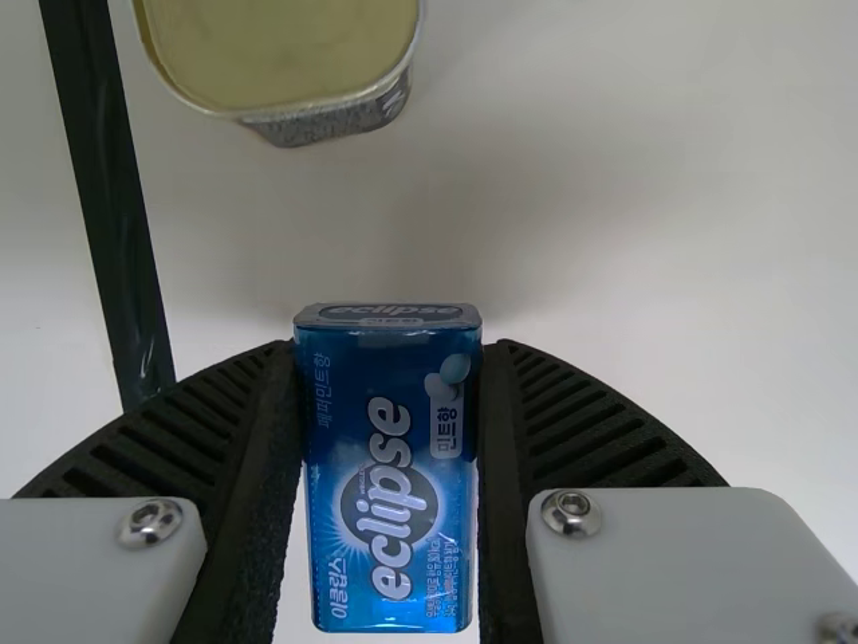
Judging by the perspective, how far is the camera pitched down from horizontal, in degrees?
81°
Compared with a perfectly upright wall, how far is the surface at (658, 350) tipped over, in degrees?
90°
